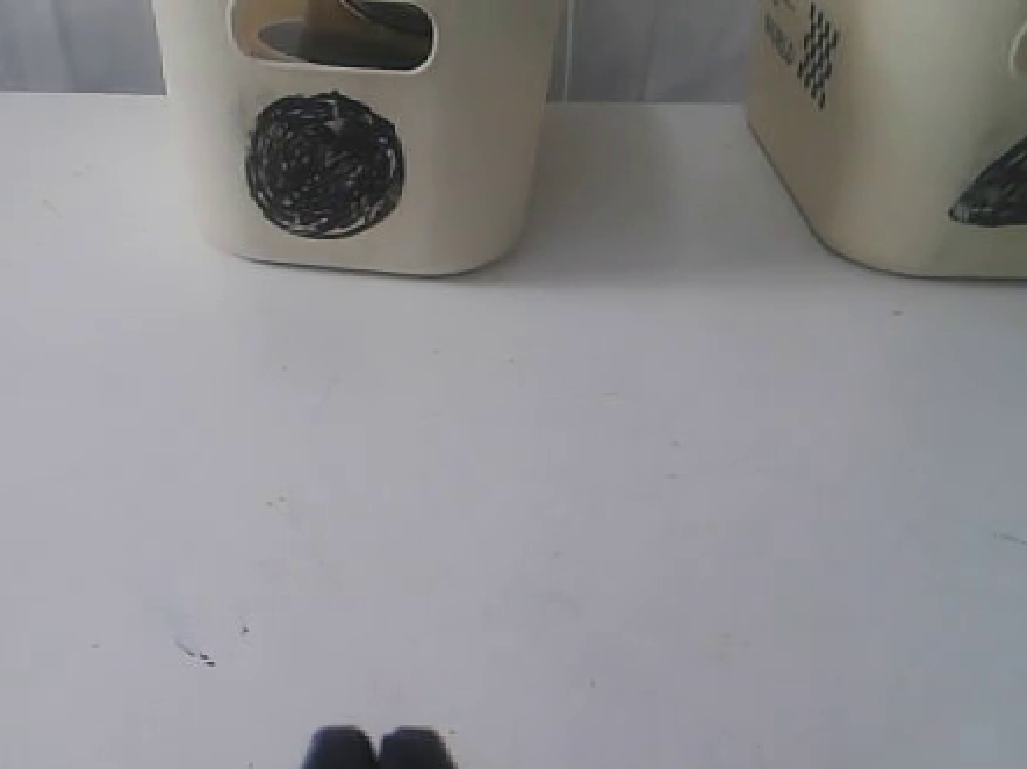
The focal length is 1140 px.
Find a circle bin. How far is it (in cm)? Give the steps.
Location: (361, 133)
Edges: (184, 137), (537, 137)
Size in pixels = 537 - 184 = 353 px
Real size ≈ 14.7 cm
Depth = focal length · real size / size in pixels = 1140 · 14.7 / 353 = 47.5 cm
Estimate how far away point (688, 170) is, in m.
0.604
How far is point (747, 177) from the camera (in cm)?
59.7
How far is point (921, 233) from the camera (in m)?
0.479
